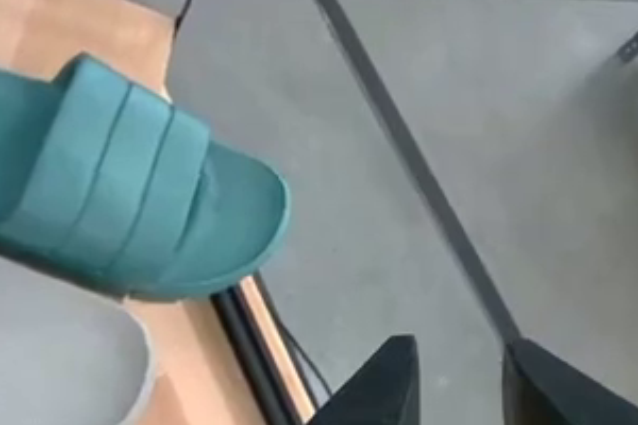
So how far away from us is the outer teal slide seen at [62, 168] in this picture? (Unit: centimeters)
Somewhere near 30.8 centimeters.
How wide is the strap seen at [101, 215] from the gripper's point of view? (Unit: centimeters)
My estimate is 7.0 centimeters.
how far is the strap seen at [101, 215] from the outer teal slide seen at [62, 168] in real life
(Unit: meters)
I'd say 0.026 meters.
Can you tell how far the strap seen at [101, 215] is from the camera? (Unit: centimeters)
31.6 centimeters or so.
